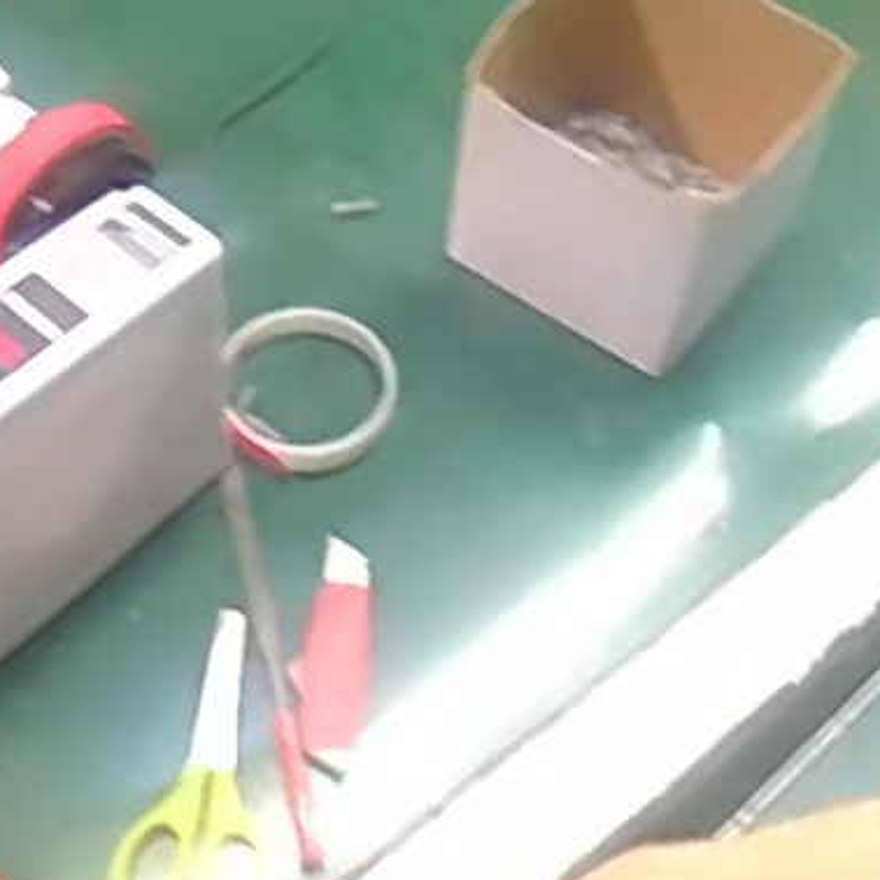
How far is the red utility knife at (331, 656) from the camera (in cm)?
61.7
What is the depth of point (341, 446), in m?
0.69
